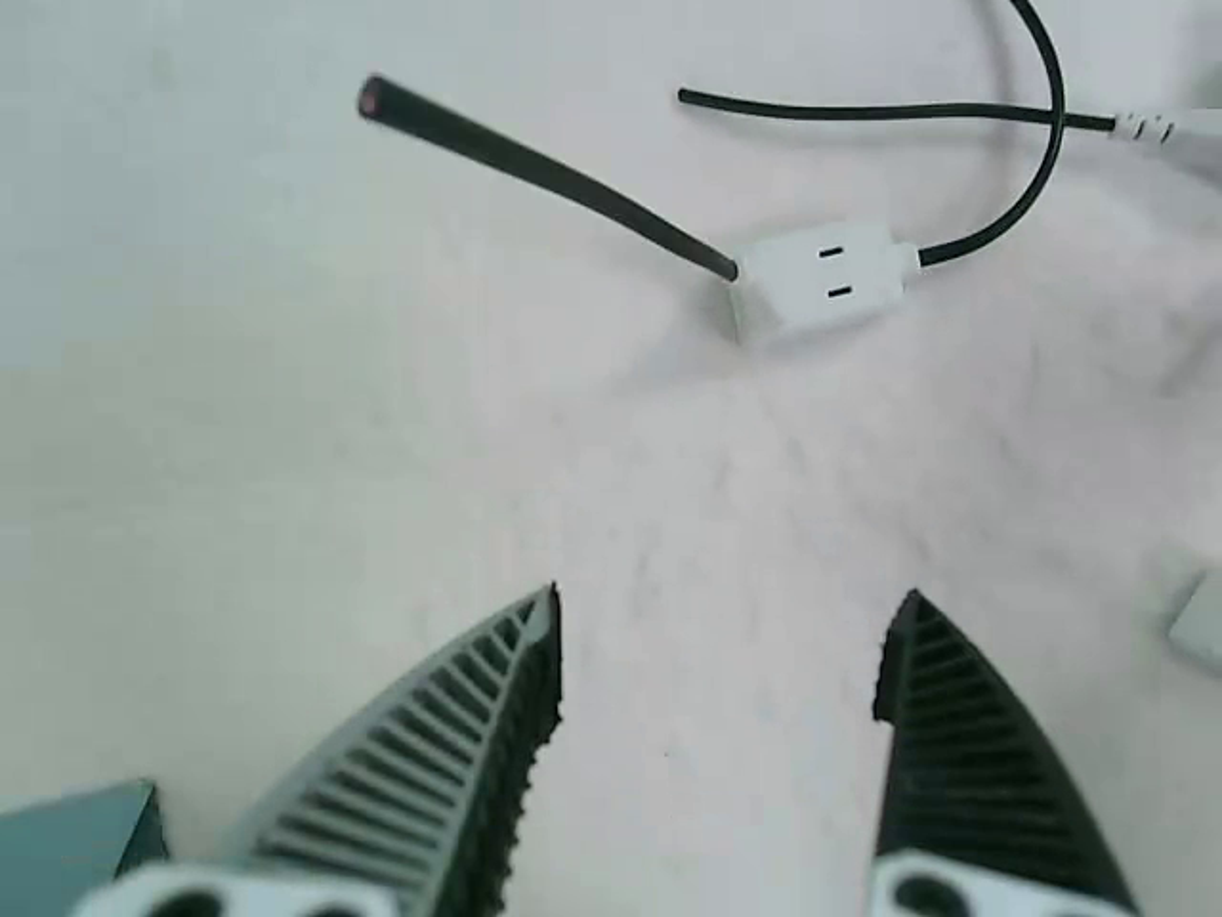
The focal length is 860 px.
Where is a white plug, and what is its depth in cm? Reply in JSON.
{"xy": [816, 277], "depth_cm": 26.7}
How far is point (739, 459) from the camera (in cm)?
27.5
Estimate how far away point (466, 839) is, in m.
0.084
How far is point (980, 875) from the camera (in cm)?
7.6
